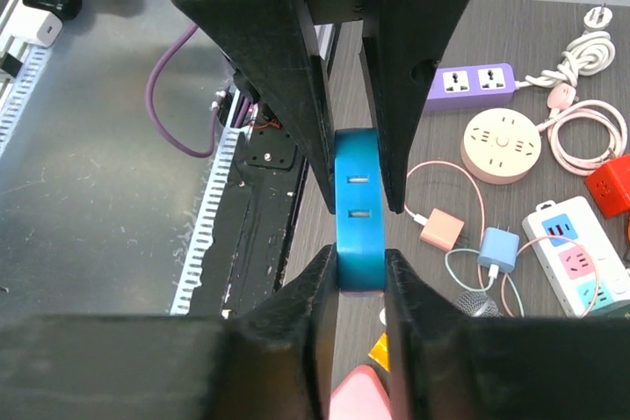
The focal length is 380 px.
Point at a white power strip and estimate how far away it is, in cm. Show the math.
Location: (565, 219)
Endpoints: (546, 274), (609, 240)
Span in the image = sqrt((609 - 546)**2 + (274 - 240)**2) = 72 px
Actual span ~ 8.4 cm
Depth = focal length * actual span / span in the image = 380 * 8.4 / 72 = 44.3 cm
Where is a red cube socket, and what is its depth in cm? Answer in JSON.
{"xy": [629, 182], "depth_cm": 44.1}
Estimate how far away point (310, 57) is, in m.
0.105
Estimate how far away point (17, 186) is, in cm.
55.9
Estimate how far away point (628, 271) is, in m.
0.459
